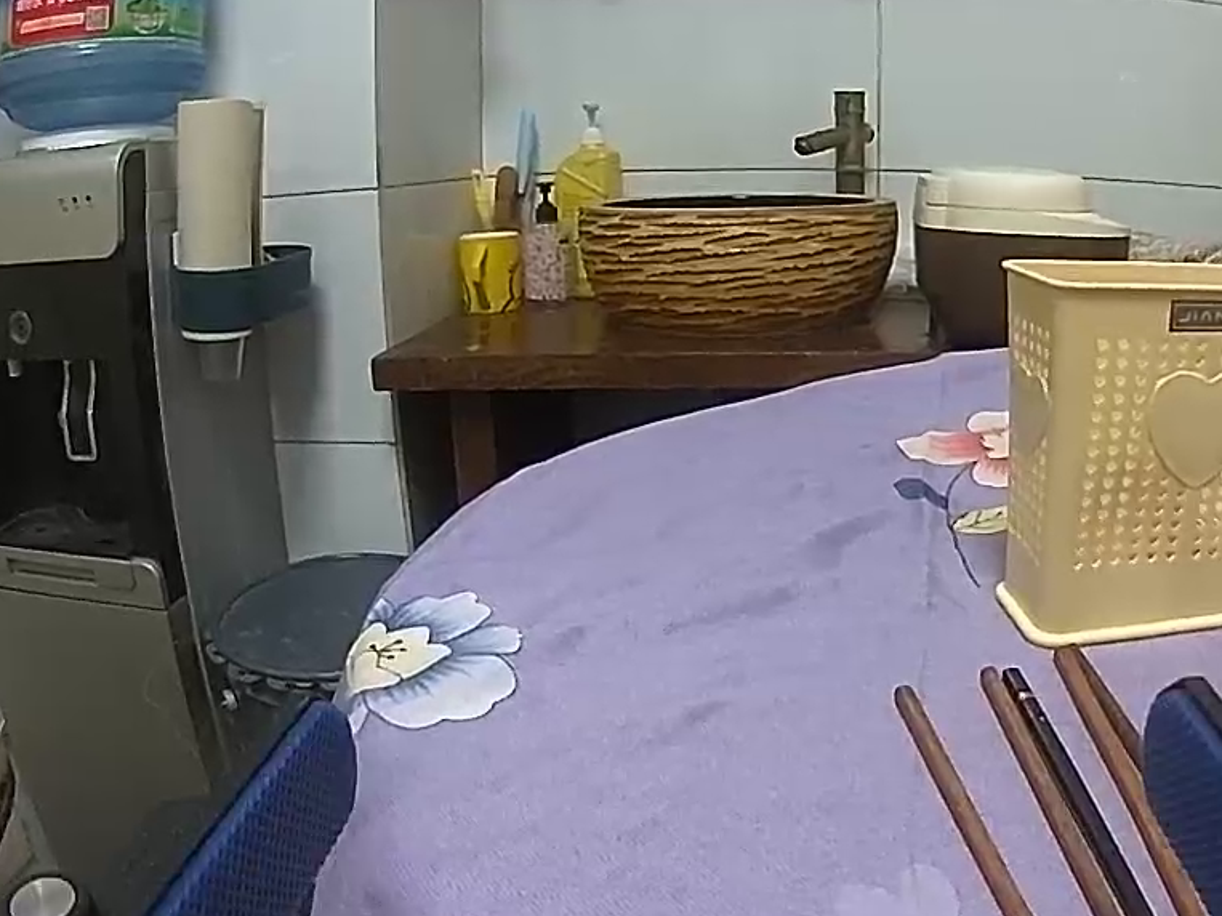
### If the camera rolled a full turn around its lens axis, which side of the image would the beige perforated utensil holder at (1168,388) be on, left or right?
right

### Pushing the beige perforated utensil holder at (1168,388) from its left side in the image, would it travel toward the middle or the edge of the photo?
the edge

